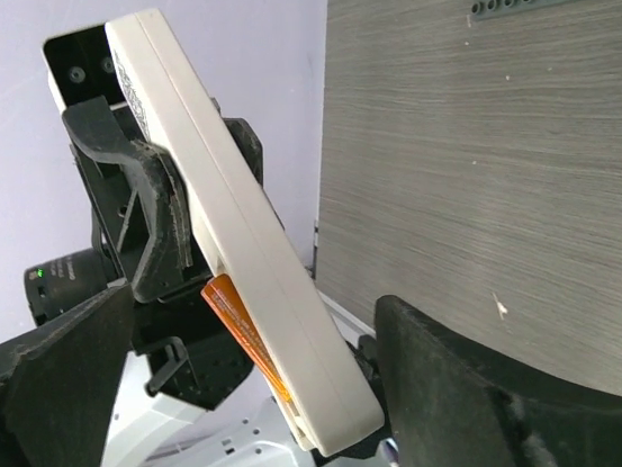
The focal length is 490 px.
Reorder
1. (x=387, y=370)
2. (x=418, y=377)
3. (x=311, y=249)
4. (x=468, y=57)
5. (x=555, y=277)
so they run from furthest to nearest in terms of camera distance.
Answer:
(x=311, y=249), (x=468, y=57), (x=555, y=277), (x=387, y=370), (x=418, y=377)

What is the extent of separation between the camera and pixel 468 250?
455mm

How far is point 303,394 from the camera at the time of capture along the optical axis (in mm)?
122

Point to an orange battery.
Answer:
(241,325)

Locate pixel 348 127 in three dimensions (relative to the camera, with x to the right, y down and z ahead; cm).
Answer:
(4.3, -12.9, 60.6)

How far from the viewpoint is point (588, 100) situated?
13.73 inches

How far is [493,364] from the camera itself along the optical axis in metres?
0.093

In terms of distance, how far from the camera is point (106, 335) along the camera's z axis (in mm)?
119

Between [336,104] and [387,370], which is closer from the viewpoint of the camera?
[387,370]

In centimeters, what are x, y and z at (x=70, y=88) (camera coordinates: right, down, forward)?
(-12.7, -7.7, 24.6)

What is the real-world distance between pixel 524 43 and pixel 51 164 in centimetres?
51.6

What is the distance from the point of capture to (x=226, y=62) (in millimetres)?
639

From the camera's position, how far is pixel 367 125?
57.1 cm

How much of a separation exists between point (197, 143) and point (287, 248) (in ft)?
0.135

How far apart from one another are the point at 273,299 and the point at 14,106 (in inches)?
21.77

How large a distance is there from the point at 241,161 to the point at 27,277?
19.9 cm

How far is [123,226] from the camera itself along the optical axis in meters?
0.207
